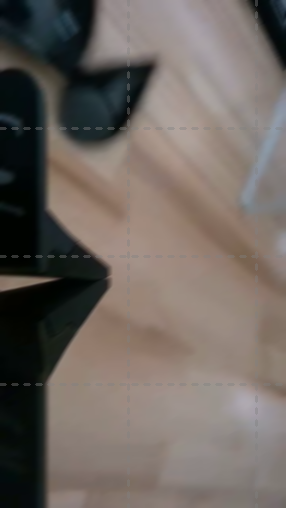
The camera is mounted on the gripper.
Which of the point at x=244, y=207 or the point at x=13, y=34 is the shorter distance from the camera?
point at x=13, y=34

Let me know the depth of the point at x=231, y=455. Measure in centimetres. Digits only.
31.8

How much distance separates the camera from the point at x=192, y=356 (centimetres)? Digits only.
27.2

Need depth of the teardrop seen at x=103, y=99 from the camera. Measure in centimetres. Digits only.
19.4

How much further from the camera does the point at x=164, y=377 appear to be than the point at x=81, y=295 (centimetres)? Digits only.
17.3

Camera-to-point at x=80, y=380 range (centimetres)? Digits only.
20.3

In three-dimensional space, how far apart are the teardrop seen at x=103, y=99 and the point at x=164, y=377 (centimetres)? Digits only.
25.1

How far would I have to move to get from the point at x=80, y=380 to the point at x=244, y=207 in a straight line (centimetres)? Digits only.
25.9

